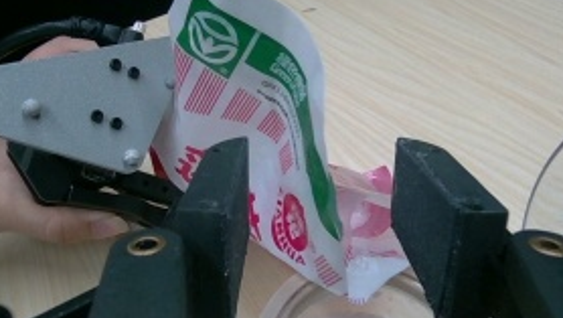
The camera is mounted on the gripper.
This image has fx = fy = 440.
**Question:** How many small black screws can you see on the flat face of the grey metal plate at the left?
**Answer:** There are four small black screws on the grey plate.

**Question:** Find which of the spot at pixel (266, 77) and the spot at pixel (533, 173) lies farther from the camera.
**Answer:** the spot at pixel (533, 173)

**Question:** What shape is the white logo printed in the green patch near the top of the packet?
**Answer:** The white logo is round.

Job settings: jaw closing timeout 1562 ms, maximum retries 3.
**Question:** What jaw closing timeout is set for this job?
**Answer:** 1562 ms

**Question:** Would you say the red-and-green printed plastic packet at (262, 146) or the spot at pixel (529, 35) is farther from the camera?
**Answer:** the spot at pixel (529, 35)

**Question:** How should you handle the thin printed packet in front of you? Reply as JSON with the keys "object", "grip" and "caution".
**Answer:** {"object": "thin printed packet", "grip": "close the jaws slowly and pinch a flat part of the packet lightly", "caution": "it is flexible and may crumple or tear, and a person's hand is close by"}

